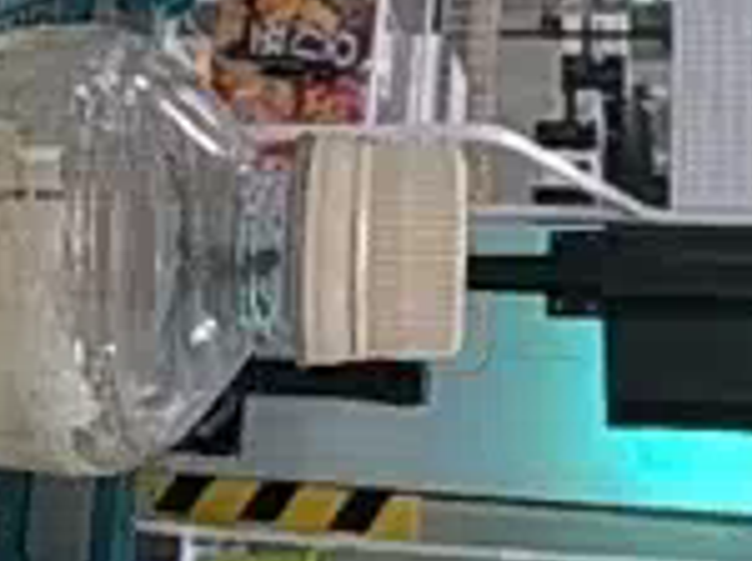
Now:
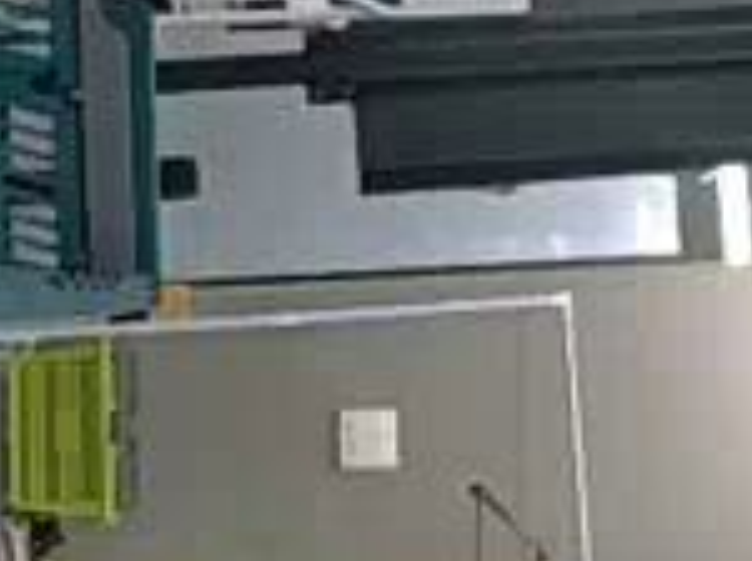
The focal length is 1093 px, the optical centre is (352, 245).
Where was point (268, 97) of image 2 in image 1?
[529, 298]
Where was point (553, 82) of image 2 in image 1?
out of view
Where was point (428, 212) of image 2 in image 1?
[711, 452]
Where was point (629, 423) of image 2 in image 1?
out of view
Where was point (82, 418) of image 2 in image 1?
out of view
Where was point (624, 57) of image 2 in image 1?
out of view
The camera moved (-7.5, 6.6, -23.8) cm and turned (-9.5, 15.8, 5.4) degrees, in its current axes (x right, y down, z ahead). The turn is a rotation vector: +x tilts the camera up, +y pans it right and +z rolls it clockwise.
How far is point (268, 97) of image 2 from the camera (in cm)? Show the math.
Same point in image 1: (529, 298)
Lens distortion: small
With the camera's turn undone = (529, 298) rotated by (9.5, -15.8, -5.4) degrees = (221, 113)
Parallax in x = 221 - 268 = -47 px
Pixels from centre = 221 - 352 = -131 px
Depth = (focal length × move right - pixels from centre × move ahead) / parallax = (1093 × (-7.5) - (-131) × (-23.8)) / (-47) = (-8197.5 - 3117.8) / (-47) = -11315.3 / (-47) = 240.8 cm
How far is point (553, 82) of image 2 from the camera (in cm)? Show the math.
Same point in image 1: out of view, so can't triangulate
Estimated depth ≈ 166.0 cm
